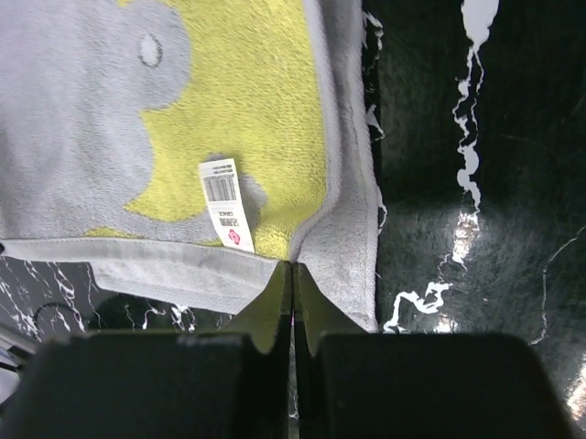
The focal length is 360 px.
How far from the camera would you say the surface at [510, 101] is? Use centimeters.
12.2 cm

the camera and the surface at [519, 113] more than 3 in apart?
yes

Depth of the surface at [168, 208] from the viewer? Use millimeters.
211 mm

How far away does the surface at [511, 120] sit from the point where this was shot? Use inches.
4.9 in

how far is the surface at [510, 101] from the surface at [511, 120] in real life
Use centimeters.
0.7 cm

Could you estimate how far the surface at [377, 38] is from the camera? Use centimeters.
13.1 cm

